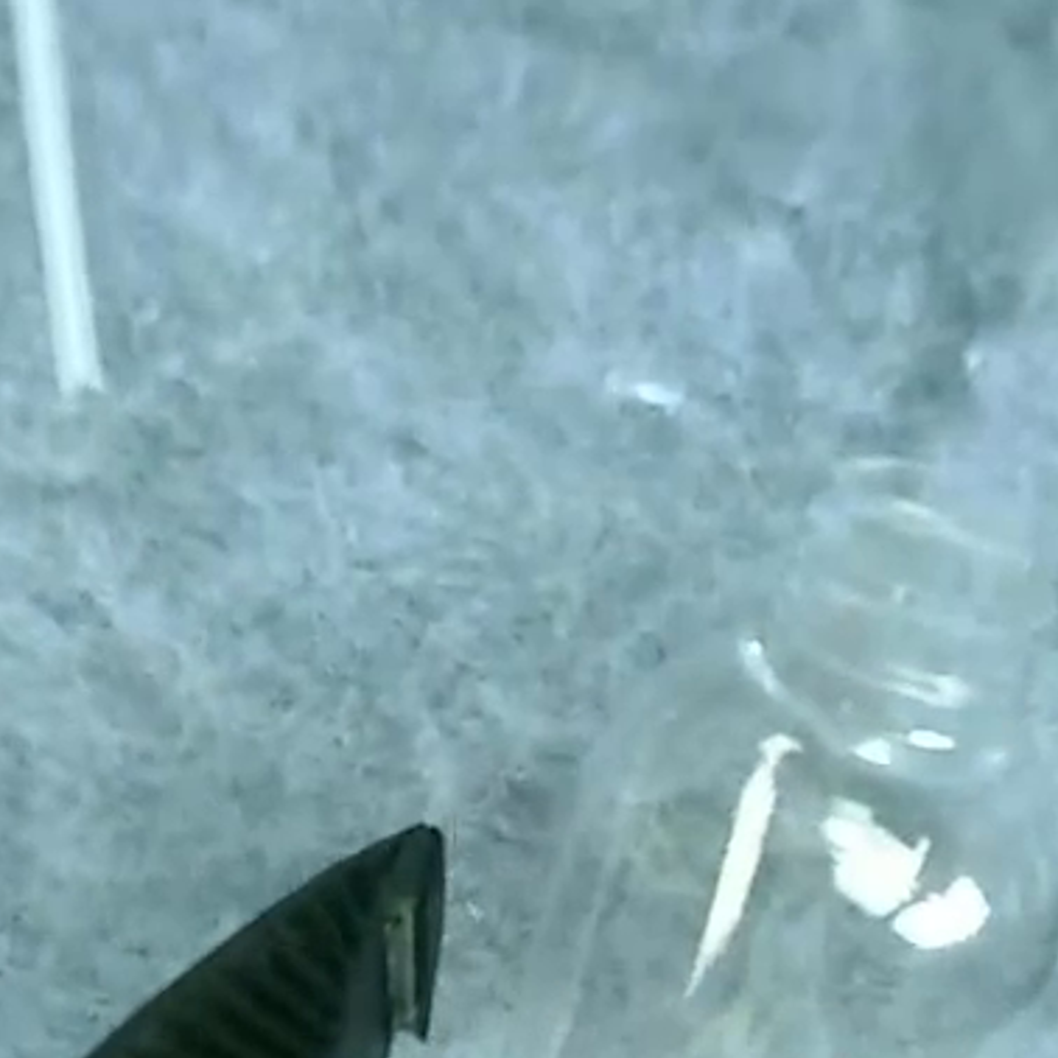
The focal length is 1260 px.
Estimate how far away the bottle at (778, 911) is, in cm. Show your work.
Real size ≈ 5.4 cm
Opposite edges: (565, 849), (1037, 988)
Size in pixels = √((1037 − 565)² + (988 − 849)²) = 492 px
Distance from the camera = focal length × real size ÷ size in pixels = 1260 × 5.4 ÷ 492 = 13.8 cm
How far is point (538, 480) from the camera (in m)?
0.117
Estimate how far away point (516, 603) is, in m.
0.121
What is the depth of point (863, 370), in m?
0.112
